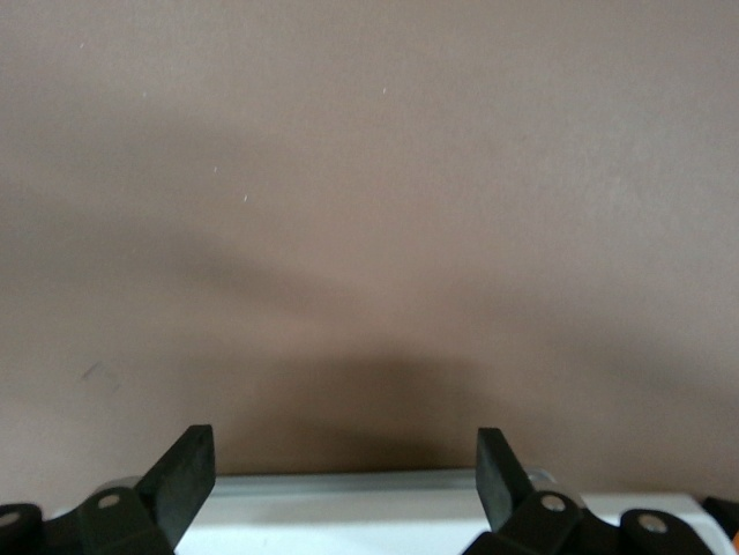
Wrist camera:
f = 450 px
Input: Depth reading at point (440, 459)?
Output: 34.7 cm or so.
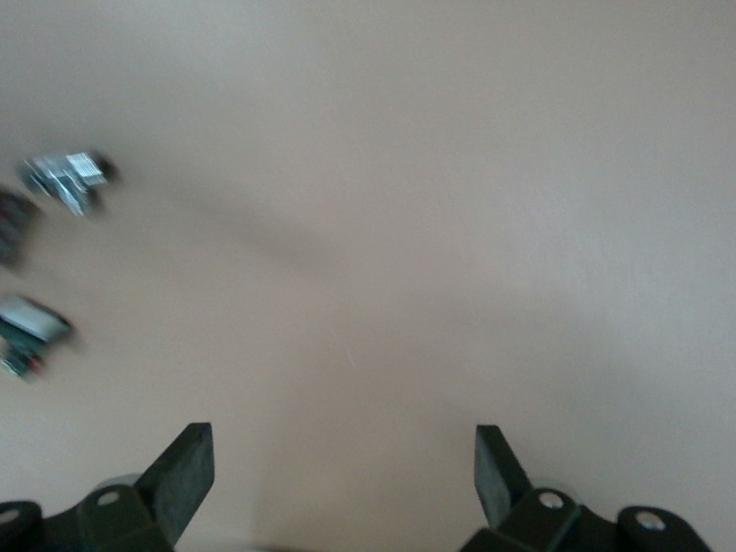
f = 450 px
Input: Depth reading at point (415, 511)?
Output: 41.6 cm or so.
